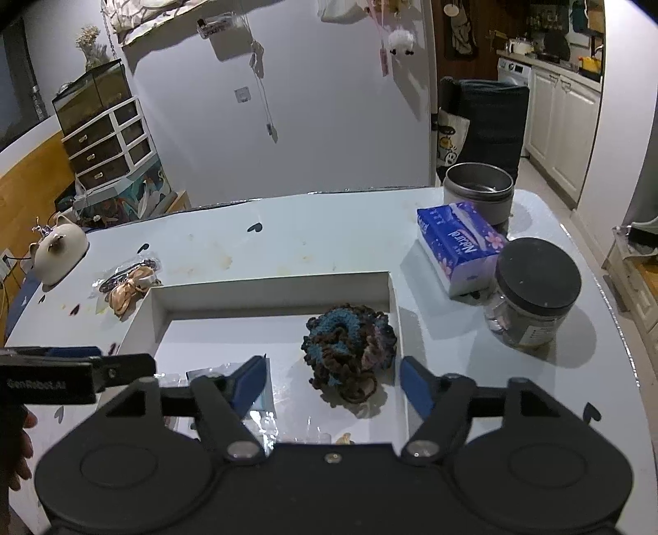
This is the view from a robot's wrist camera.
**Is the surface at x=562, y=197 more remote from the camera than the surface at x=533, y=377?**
Yes.

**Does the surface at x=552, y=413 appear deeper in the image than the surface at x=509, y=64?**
No.

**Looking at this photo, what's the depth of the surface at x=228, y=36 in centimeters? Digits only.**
76.2

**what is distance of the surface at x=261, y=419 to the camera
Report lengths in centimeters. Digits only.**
27.8

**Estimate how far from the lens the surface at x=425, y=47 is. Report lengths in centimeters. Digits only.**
76.0

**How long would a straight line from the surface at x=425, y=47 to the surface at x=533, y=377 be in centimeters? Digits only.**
102.5

